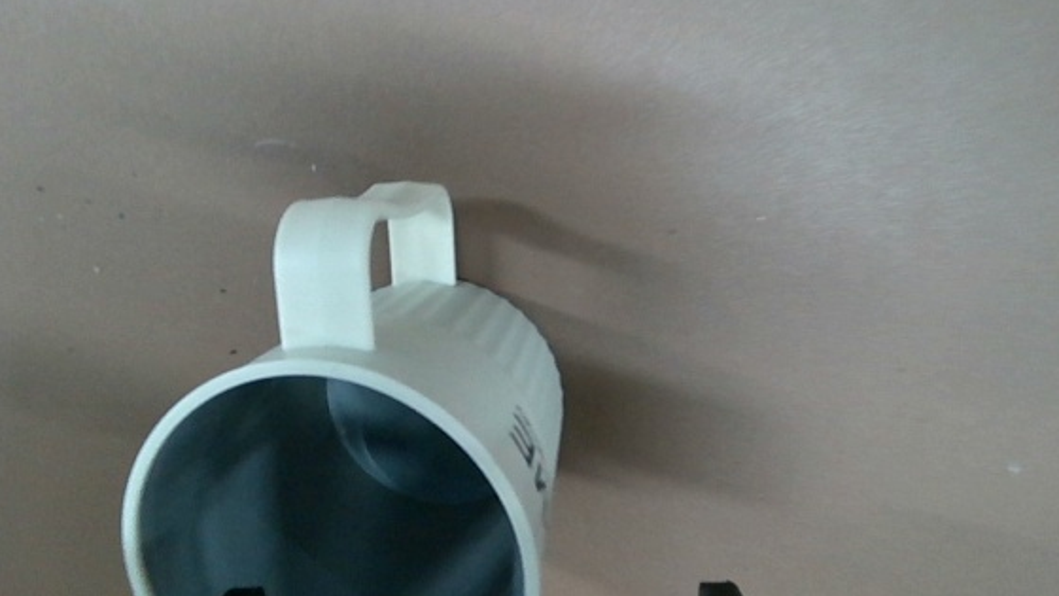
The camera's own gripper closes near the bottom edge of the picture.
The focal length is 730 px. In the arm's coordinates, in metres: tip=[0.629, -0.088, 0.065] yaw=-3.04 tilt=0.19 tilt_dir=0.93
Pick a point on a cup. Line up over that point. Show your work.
Cup: at (350, 534)
Where the gripper would land: (486, 594)
Error right in the image ≈ -0.045 m
Error up in the image ≈ -0.007 m (measured parallel to the ground, though from here the point appears above the landing spot)
Image right, in the arm's axes = (cos(yaw), sin(yaw)) = (cos(-3.04), sin(-3.04)) = (-0.995, -0.101)
Image up, in the arm's axes = (-sin(yaw), cos(yaw)) = (0.101, -0.995)
Move = error right × image right + error up × image up = -0.045 × (-0.995, -0.101) + (-0.007) × (0.101, -0.995) = (0.044, 0.012) m
Target = tip + move = (0.629, -0.088) + (0.044, 0.012) = (0.673, -0.076) m
Distance to move = √(0.044² + 0.012²) = 0.046 m
Lined up before the move (within 0.02 m)? 0.046 ≥ 0.02, so no
